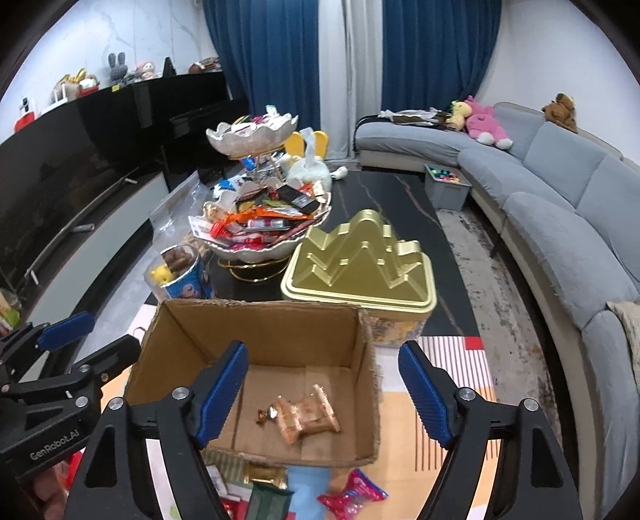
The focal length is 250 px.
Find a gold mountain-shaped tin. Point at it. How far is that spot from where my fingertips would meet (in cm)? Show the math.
Where the fingertips would meet: at (325, 343), depth ~ 12.9 cm
Gold mountain-shaped tin: at (361, 264), depth ~ 28.8 cm
Forward = object depth - fingertip depth = 28.8 - 12.9 = 15.9 cm
Right of the fingertips ~ 4.3 cm
Down from the fingertips ~ -4.9 cm
Total distance = sqrt(forward**2 + right**2 + down**2) = sqrt(15.9**2 + 4.3**2 + (-4.9)**2) = 17.2 cm
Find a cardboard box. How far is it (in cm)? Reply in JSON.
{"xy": [301, 345], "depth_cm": 29.0}
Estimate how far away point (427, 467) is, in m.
0.224
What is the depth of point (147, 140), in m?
1.160
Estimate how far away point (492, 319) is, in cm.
82.7
